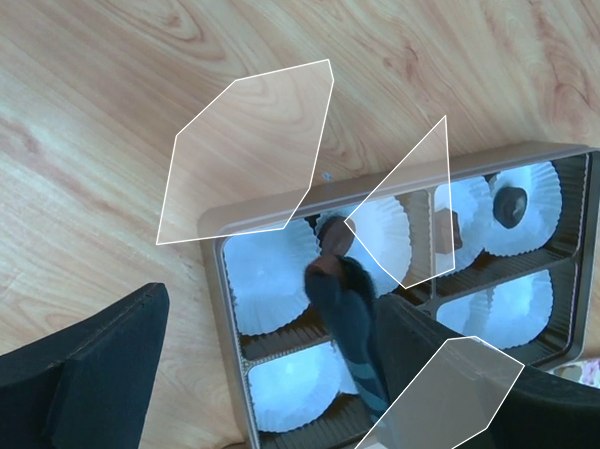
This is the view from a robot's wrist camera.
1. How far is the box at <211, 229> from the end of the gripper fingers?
approx. 0.136 m
